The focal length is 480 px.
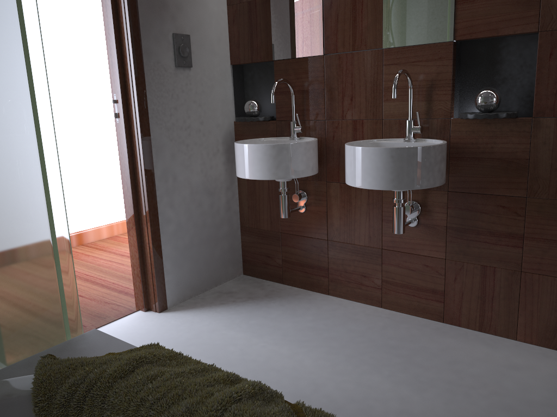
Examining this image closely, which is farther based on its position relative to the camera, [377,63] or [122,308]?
[122,308]

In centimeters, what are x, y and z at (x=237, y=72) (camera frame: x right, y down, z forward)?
(-24, -79, 281)

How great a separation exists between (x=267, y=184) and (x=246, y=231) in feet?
1.16

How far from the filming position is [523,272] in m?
2.01

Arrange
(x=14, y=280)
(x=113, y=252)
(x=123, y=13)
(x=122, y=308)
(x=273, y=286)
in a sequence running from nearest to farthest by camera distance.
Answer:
(x=14, y=280) < (x=123, y=13) < (x=122, y=308) < (x=273, y=286) < (x=113, y=252)

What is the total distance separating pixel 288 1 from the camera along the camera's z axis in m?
2.44

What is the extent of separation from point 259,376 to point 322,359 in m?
0.28

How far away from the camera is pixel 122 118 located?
2.33 meters

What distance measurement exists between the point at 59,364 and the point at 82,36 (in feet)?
10.8

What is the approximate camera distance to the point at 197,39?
100 inches

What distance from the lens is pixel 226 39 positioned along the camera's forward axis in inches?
107

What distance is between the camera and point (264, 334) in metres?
2.25

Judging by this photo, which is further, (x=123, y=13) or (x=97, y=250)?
(x=97, y=250)

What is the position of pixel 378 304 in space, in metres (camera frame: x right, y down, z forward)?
(0.51, 0.50, 2.48)

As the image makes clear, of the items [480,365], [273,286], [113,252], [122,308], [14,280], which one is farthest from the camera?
[113,252]

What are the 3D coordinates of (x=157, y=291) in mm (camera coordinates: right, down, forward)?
(-627, 433, 2499)

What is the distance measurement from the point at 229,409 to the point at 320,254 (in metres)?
1.80

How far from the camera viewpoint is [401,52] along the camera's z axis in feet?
7.03

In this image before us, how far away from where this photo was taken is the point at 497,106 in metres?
1.93

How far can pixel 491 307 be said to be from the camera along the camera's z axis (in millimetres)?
2125

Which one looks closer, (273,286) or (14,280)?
(14,280)

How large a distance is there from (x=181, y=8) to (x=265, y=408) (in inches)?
83.8

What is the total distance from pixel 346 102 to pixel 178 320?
1.37 metres
